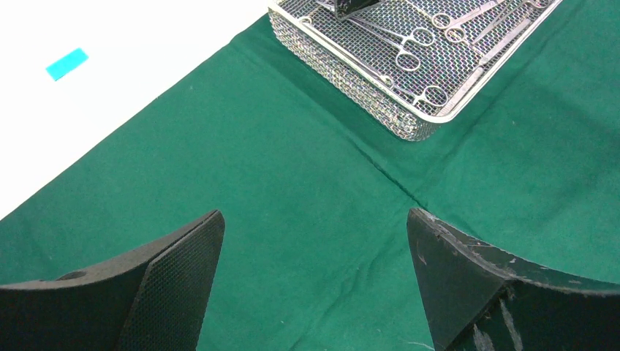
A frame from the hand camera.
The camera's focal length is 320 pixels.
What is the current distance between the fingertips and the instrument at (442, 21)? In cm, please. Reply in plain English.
The gap from the gripper tips to the instrument at (442, 21) is around 39.0 cm.
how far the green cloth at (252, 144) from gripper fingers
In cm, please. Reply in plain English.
The green cloth lies roughly 22.8 cm from the fingertips.
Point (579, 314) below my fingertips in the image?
Yes.
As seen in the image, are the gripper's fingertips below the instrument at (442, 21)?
Yes.
